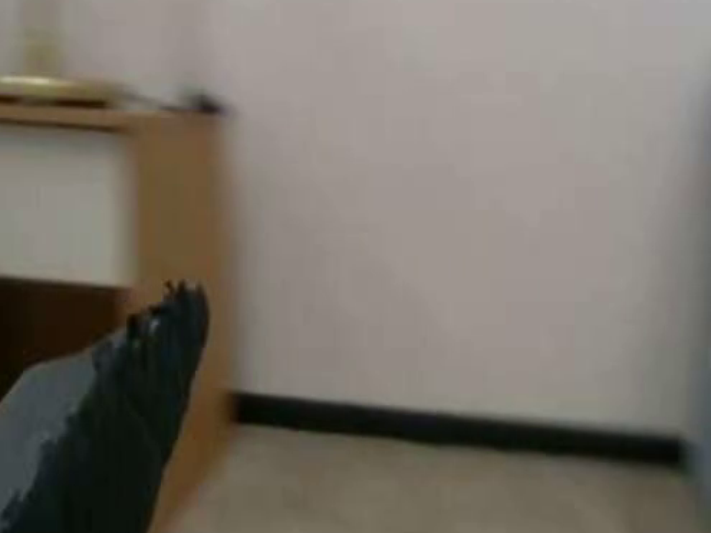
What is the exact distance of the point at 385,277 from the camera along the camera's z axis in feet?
4.110

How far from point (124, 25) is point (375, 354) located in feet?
2.040

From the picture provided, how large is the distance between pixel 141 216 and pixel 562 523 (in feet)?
2.251

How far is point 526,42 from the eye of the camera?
45.70 inches

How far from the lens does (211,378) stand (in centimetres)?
118.7

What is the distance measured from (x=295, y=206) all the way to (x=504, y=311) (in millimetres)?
400

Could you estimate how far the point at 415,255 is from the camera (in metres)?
1.238

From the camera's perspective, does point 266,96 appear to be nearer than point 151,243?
No

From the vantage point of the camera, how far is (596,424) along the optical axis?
1210 mm

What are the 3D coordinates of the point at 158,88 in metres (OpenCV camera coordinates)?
(-0.344, -0.234, 1.294)

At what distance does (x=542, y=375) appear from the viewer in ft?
3.998

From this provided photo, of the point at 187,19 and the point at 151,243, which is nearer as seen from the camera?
the point at 151,243

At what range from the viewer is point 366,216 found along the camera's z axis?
1248 millimetres

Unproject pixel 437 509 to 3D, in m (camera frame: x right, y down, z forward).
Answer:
(0.129, 0.286, 1.065)

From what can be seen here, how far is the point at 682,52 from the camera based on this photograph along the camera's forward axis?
1.107m

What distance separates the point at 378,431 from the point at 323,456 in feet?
0.400

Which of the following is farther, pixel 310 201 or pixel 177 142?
pixel 310 201

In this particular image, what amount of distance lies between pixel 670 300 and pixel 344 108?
2.046 feet

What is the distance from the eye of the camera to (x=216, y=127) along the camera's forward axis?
1.155 meters

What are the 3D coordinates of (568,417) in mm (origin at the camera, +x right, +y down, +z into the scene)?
(386, 207, 1219)

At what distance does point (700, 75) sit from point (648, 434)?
0.477 metres
